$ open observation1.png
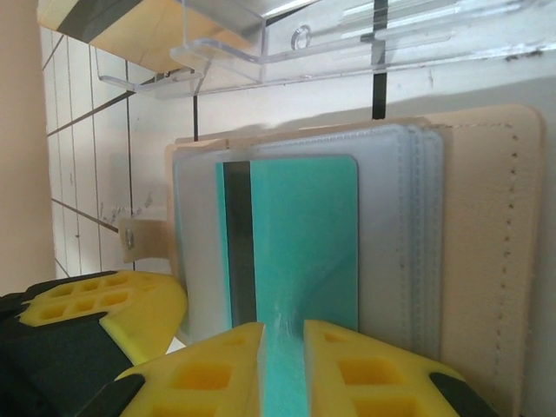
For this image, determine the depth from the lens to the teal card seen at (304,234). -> 9.4 cm.
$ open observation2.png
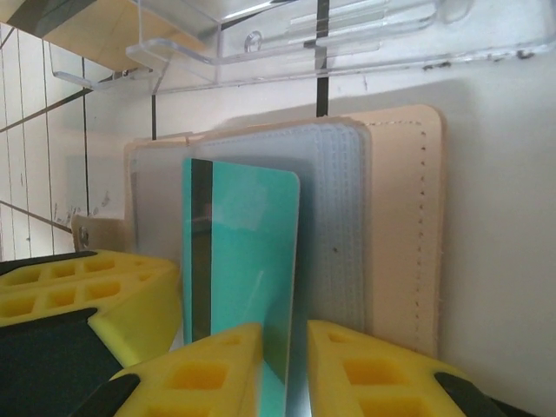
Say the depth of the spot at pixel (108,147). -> 20.6 cm.
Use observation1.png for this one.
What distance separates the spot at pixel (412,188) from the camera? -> 7.2 cm.
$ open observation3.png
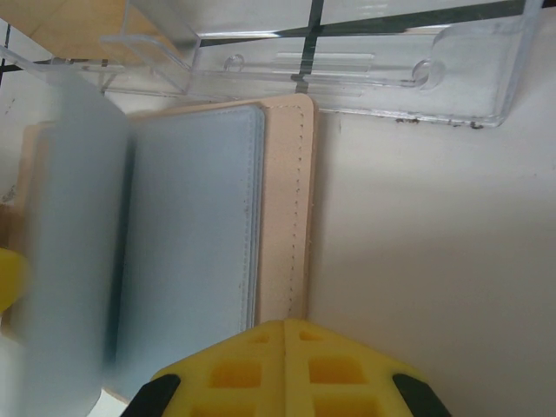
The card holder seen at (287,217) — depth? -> 9.5 cm.
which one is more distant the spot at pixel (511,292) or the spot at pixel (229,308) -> The spot at pixel (229,308).
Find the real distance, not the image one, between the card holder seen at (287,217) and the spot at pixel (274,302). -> 2.4 cm.
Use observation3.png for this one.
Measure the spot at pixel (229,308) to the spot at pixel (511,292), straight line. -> 7.0 cm.
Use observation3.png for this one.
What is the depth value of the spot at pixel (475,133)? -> 8.0 cm.
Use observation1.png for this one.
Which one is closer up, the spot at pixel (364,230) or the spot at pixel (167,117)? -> The spot at pixel (364,230).
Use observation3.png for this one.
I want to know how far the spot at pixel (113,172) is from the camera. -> 11.0 cm.
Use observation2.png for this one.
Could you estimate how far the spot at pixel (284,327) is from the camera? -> 9.1 cm.
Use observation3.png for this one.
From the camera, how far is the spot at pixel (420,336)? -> 8.2 cm.
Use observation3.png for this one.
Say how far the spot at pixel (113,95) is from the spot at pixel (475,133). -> 13.9 cm.
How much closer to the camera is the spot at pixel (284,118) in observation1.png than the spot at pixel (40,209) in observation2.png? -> 22.1 cm.
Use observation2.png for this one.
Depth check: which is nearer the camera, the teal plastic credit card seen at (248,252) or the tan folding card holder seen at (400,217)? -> The tan folding card holder.
